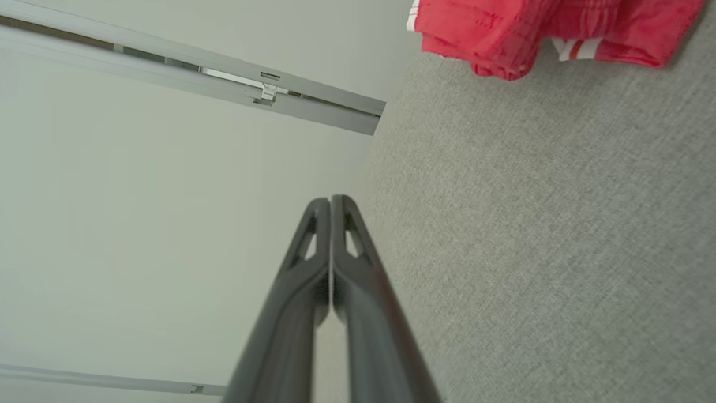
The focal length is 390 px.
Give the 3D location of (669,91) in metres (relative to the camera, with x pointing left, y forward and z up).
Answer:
(-0.117, 0.152, 0.041)

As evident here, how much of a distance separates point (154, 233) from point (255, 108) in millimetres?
395

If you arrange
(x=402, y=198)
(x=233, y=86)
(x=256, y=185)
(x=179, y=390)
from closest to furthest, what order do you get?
1. (x=402, y=198)
2. (x=233, y=86)
3. (x=256, y=185)
4. (x=179, y=390)

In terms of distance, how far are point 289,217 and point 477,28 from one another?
751 mm

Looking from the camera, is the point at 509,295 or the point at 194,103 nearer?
the point at 509,295

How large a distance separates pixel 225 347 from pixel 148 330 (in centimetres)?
22.3

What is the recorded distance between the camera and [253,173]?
0.806 meters

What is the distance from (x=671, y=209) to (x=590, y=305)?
0.048 meters

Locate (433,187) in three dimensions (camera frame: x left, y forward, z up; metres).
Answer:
(-0.055, 0.290, 0.010)

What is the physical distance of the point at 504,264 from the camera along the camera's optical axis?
214 millimetres

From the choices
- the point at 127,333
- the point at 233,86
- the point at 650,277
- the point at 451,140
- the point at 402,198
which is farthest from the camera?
the point at 127,333

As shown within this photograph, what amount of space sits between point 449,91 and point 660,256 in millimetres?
183

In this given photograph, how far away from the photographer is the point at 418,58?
0.372 metres

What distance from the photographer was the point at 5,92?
0.620 meters

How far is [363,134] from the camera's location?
791mm

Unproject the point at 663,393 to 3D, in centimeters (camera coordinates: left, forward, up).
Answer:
(-10.3, 14.3, -6.5)

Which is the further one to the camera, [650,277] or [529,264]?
[529,264]

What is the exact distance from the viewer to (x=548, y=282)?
18.9 centimetres

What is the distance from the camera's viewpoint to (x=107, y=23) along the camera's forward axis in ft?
1.944

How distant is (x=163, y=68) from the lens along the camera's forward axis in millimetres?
655

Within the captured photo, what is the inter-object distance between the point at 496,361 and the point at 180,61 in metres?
0.682

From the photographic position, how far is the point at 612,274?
0.534ft

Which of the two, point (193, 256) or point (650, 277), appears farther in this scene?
point (193, 256)
